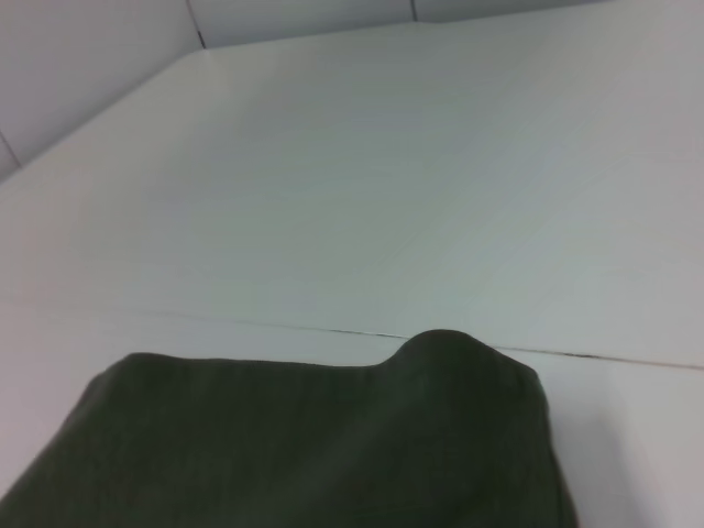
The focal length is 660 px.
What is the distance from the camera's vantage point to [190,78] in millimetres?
961

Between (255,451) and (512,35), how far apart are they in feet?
2.061

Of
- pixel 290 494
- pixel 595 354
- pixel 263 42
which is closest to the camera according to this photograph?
pixel 290 494

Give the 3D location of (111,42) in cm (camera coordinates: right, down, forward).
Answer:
(-35.2, -32.2, 96.3)

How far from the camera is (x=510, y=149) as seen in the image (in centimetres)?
54.1

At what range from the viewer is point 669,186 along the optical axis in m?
0.443

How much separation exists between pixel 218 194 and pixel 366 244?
0.200m

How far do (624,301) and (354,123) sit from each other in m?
0.378

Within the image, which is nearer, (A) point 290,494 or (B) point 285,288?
(A) point 290,494

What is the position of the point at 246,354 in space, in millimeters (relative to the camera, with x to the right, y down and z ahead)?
(-69, 54, 413)

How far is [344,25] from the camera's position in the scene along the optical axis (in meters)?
0.954

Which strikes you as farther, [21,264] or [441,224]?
[21,264]

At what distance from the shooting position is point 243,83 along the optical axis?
2.886ft

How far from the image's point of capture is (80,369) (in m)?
0.448

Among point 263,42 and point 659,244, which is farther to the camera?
point 263,42

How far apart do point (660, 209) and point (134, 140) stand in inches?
23.87

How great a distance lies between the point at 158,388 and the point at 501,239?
0.242m

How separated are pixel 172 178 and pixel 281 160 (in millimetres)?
119

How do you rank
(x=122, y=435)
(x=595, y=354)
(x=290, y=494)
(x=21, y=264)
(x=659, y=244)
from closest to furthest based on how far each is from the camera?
(x=290, y=494) < (x=122, y=435) < (x=595, y=354) < (x=659, y=244) < (x=21, y=264)

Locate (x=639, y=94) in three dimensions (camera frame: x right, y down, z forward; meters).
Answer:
(0.235, -0.145, 0.563)

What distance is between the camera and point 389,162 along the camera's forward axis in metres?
0.578

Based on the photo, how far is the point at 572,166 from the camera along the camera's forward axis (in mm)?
494

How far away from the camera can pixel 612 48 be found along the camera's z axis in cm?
65.6
